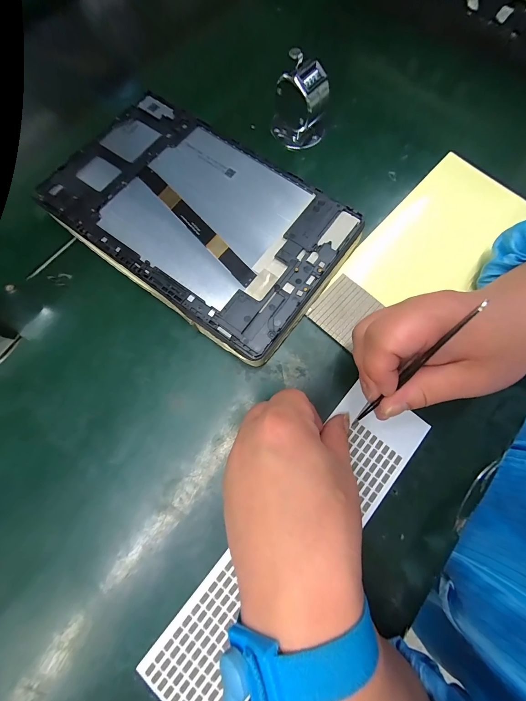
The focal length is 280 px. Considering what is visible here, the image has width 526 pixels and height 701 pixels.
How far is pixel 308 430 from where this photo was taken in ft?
0.494

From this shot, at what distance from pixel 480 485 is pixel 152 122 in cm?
40.7

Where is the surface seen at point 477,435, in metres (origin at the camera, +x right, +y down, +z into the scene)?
(0.184, 0.073, 0.243)

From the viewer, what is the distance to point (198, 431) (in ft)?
0.713

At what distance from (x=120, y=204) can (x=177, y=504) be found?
241 mm

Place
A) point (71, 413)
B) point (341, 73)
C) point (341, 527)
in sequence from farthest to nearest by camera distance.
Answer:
1. point (341, 73)
2. point (71, 413)
3. point (341, 527)

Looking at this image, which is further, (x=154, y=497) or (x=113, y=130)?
(x=113, y=130)

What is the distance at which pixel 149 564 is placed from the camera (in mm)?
193

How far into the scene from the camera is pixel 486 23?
0.983ft

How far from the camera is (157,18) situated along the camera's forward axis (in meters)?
0.804

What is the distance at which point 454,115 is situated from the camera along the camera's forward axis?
0.376 metres

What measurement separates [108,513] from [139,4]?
124.5cm

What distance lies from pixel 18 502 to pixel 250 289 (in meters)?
0.232

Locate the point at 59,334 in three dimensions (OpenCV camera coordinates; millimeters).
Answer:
(-169, -13, 236)

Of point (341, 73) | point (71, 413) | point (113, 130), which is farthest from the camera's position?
point (341, 73)

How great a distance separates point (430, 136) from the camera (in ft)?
1.352

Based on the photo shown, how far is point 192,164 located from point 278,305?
0.509 feet

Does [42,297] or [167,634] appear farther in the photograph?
[42,297]

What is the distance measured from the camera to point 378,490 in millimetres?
204

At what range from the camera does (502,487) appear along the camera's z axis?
222mm

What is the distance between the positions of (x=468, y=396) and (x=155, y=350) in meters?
0.225

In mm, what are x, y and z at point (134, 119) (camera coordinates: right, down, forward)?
(-119, -214, 262)

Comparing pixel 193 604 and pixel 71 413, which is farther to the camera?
pixel 71 413
